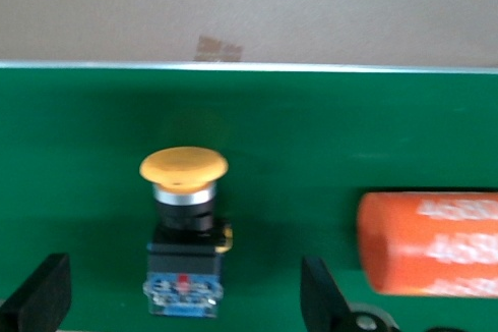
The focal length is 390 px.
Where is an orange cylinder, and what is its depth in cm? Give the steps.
Position in the image: (448, 242)
Opposite edges: (446, 295), (448, 191)
Size in the image = √((448 − 446)² + (295 − 191)²) = 104 px
Real size ≈ 4.5 cm
Distance from the camera = focal length × real size ÷ size in the image = 390 × 4.5 ÷ 104 = 16.9 cm
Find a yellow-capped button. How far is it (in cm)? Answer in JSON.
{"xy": [185, 228], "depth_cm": 18.2}
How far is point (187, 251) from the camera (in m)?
0.175
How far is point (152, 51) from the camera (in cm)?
25.8
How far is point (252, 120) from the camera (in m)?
0.192
